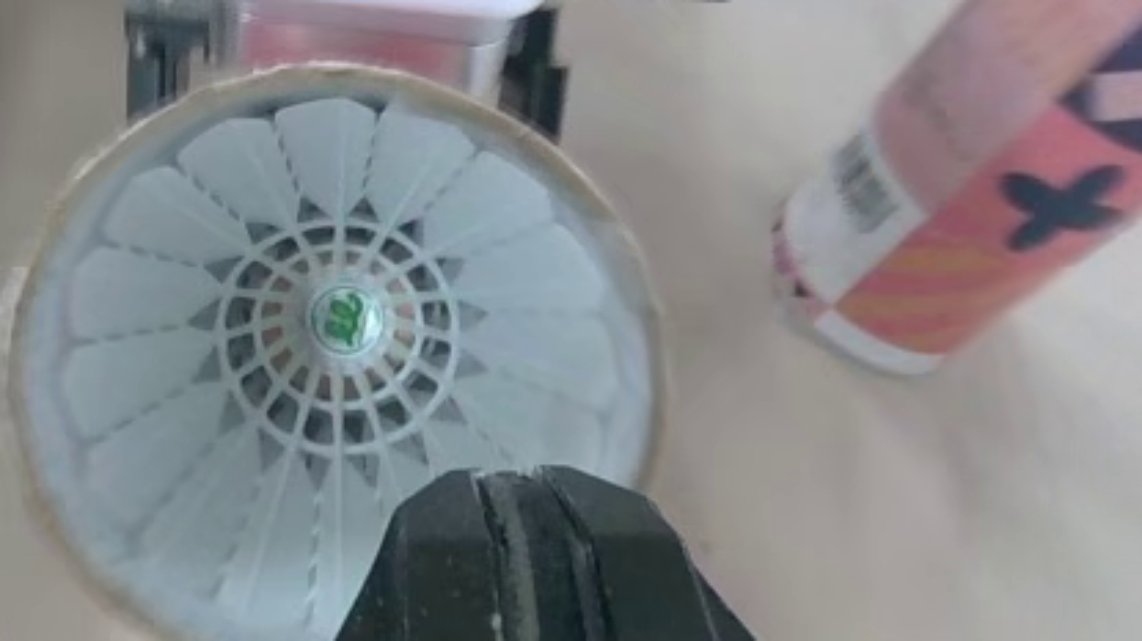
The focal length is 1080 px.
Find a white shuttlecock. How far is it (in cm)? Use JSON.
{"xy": [323, 290], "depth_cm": 14.5}
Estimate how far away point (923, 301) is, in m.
0.280
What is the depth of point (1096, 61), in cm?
22.0
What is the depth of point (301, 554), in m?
0.141
